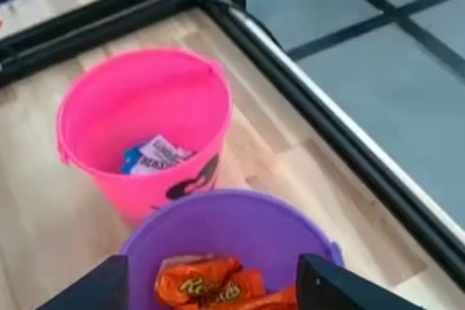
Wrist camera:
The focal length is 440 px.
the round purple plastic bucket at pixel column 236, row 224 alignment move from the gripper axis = Right by 3.0 centimetres / down by 7.4 centimetres.
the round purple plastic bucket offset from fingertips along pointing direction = 20.8 centimetres.
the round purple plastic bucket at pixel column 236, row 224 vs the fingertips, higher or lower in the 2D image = Higher.
